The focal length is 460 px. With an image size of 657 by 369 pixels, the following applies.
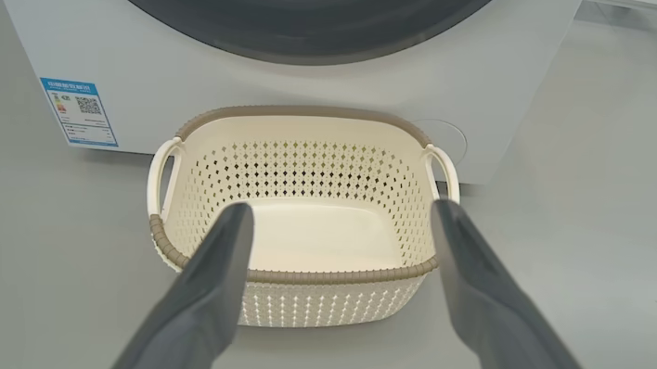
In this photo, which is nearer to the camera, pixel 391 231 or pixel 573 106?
pixel 391 231

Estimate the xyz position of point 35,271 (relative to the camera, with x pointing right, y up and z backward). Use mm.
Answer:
(-323, -96, -502)

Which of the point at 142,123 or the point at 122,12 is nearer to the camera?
the point at 122,12

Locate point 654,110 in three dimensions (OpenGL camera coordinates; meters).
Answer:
(0.637, 0.144, -0.855)

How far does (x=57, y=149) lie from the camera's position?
2.069 feet

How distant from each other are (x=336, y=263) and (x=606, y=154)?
0.52 m

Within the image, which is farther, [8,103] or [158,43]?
[8,103]

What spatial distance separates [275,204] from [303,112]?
134mm

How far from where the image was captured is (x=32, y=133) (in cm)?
64.3

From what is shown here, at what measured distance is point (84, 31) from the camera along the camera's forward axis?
48.2 centimetres

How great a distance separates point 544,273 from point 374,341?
242 mm

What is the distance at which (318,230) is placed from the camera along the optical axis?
573 mm

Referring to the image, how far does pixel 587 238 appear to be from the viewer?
612mm

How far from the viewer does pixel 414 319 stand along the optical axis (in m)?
0.51

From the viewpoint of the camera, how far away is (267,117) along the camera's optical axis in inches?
20.61

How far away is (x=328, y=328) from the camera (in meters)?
0.49

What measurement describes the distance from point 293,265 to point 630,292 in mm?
422

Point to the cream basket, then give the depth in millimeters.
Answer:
(298, 113), 528 millimeters
